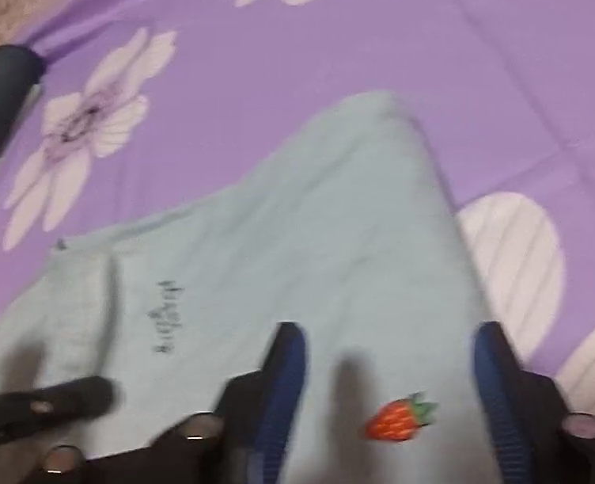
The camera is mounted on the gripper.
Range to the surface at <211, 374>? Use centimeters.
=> Approximately 21 cm.
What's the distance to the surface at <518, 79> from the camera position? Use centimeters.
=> Approximately 21 cm.
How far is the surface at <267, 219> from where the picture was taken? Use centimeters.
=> Approximately 22 cm.
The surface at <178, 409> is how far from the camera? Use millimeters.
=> Approximately 206 mm.
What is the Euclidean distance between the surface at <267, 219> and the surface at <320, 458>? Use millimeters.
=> Approximately 109 mm.
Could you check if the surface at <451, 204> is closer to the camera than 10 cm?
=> No.
